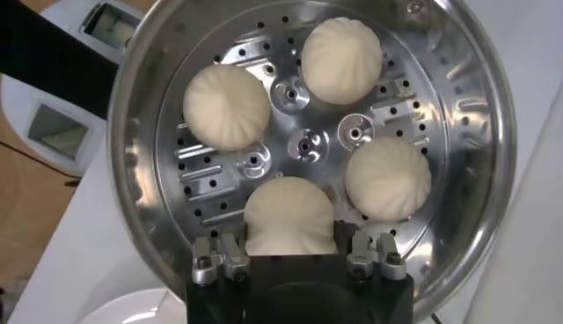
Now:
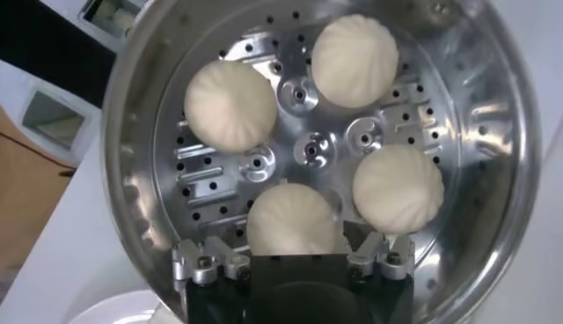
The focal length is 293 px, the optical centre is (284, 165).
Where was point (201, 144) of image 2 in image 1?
[201, 145]
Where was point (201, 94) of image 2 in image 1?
[198, 96]
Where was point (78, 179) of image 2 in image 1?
[85, 185]
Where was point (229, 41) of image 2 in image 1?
[223, 47]
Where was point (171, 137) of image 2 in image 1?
[172, 139]
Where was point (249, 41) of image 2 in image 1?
[242, 46]
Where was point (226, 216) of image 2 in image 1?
[226, 211]
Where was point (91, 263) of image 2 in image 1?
[100, 265]
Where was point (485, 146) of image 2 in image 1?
[469, 136]
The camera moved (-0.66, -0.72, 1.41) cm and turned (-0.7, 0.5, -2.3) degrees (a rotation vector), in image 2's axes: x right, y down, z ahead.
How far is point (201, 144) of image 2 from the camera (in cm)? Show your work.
Match in image 1: (201, 145)
Lens distortion: small
With the camera's turn undone = (201, 145) rotated by (0.7, -0.5, 2.3) degrees = (199, 138)
Shift in y = 138 - 144 = -6 px, too small to triangulate
Estimated depth ≈ 25.8 cm
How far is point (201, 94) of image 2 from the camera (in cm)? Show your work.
Match in image 1: (198, 96)
Lens distortion: small
With the camera's turn undone = (198, 96) rotated by (0.7, -0.5, 2.3) degrees = (198, 89)
Shift in y = 89 - 94 = -5 px, too small to triangulate
Estimated depth ≈ 21.7 cm
